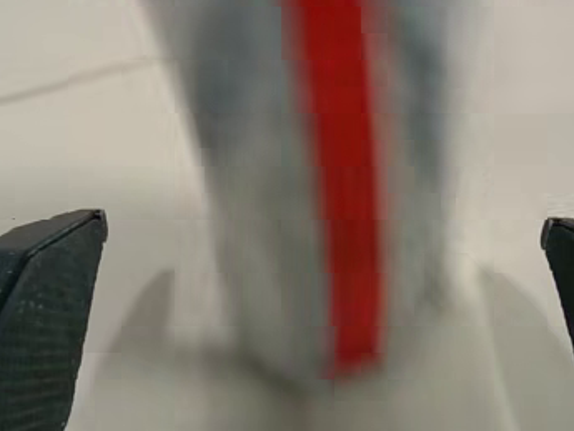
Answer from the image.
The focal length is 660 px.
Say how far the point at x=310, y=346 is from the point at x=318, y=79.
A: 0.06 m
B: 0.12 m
A

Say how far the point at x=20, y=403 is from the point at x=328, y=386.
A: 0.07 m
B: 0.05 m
A

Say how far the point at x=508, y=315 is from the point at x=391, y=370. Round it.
0.03 m

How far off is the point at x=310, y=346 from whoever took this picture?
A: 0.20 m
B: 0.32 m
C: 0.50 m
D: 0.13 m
D

